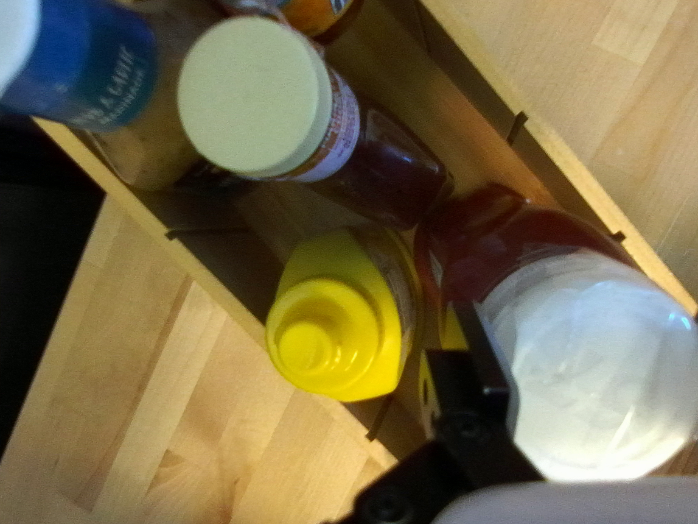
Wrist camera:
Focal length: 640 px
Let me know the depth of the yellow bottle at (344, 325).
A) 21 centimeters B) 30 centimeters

A)

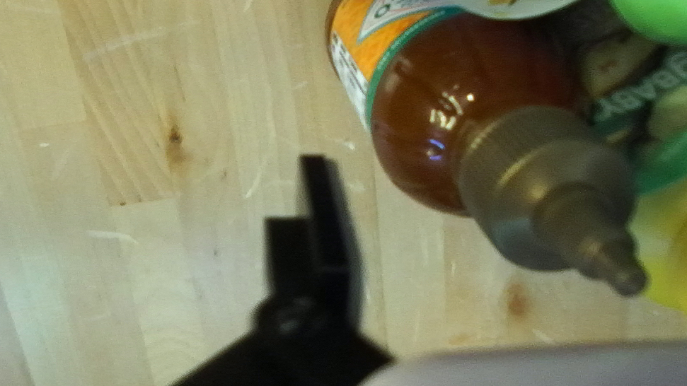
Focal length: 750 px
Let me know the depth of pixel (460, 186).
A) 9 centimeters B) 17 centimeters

B)

